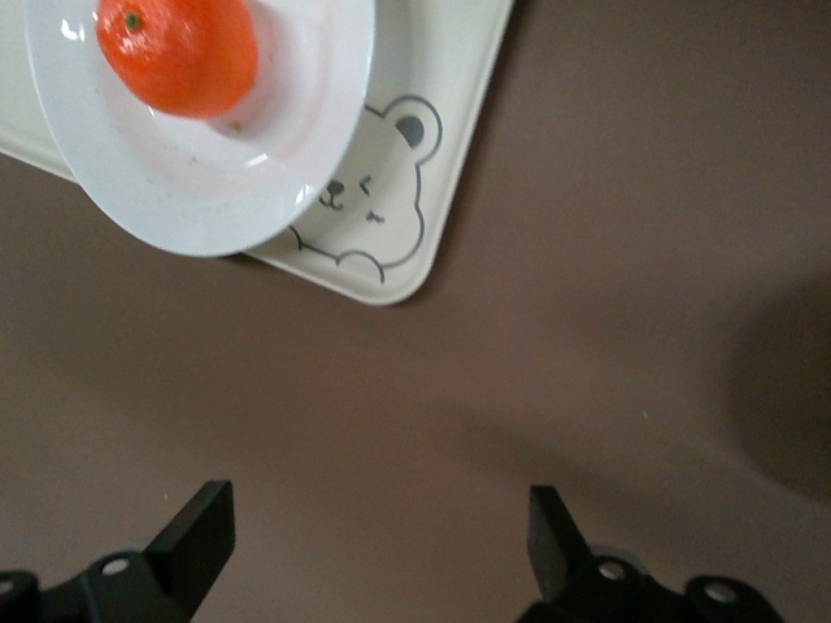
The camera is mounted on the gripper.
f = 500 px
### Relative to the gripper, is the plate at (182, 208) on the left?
Yes.

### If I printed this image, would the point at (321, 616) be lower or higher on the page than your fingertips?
Lower.

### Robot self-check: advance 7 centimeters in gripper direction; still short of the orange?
Yes.

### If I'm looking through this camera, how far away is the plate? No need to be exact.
31 centimeters.

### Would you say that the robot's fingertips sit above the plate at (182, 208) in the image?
No.

